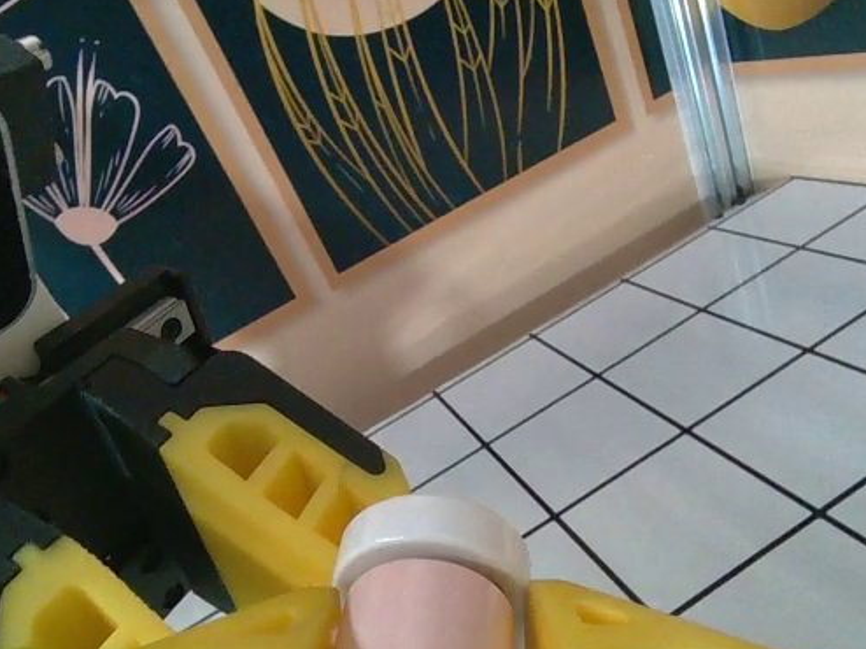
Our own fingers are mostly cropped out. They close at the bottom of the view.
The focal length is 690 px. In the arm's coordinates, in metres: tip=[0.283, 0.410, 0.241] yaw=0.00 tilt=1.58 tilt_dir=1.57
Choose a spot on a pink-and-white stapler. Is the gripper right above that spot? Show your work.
Pink-and-white stapler: pixel (426, 611)
Where the gripper would land: (432, 619)
Error right in the picture ≈ 0.004 m
Error up in the picture ≈ -0.009 m
Picture right, in the arm's axes = (cos(yaw), sin(yaw)) = (cos(0.00), sin(0.00)) = (1.000, 0.000)
Picture up, in the arm's axes = (-sin(yaw), cos(yaw)) = (0.000, 1.000)
Move = error right * picture right + error up * picture up = 0.004 * (1.000, 0.000) + (-0.009) * (0.000, 1.000) = (0.004, -0.009) m
Target = tip + move = (0.283, 0.410) + (0.004, -0.009) = (0.287, 0.401) m
Length of the move = sqrt(0.004^2 + (-0.009)^2) = 0.010 m
Lined up (within 0.02 m)? 0.010 < 0.02, so yes
